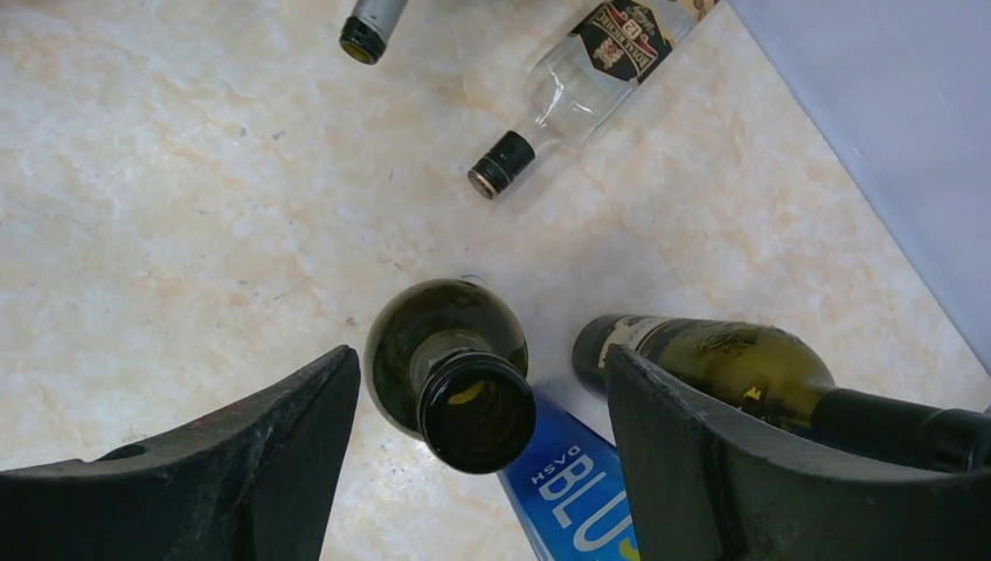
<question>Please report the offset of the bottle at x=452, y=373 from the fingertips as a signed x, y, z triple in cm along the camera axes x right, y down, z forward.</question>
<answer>(-0.6, 0.1, -2.8)</answer>
